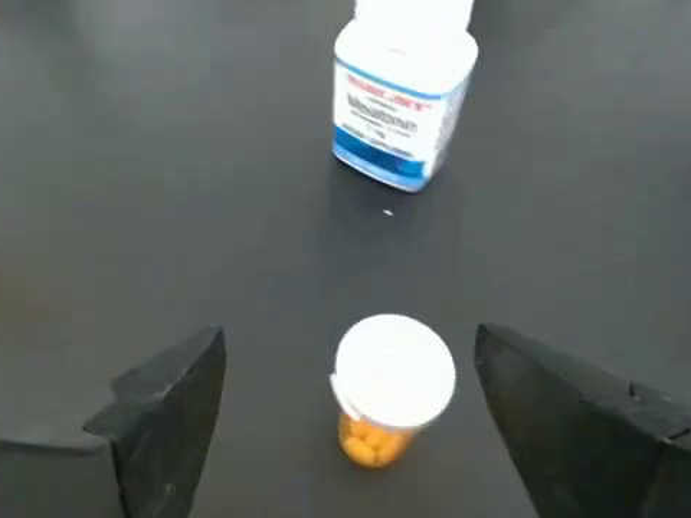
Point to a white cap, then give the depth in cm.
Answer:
(392, 392), 10.7 cm

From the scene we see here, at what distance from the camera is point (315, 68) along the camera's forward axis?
26.7 cm

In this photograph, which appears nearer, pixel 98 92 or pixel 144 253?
pixel 144 253

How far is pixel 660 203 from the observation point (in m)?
0.223

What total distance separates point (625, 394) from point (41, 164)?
0.831ft

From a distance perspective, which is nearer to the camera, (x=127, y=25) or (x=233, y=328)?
(x=233, y=328)

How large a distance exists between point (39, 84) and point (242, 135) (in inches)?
5.18

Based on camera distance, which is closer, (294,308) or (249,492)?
(249,492)

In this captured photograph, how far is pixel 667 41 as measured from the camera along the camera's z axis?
293 mm

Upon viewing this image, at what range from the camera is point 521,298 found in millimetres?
192

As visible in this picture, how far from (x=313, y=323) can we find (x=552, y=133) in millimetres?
160

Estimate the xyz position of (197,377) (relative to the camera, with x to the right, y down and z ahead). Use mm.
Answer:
(-27, 22, 83)

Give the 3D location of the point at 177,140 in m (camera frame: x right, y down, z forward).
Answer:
(-0.087, -0.061, 0.232)

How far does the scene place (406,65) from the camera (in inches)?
6.71

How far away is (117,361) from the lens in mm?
167

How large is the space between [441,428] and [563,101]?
0.629ft

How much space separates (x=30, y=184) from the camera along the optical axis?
213 millimetres

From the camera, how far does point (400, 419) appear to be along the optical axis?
10.5 centimetres
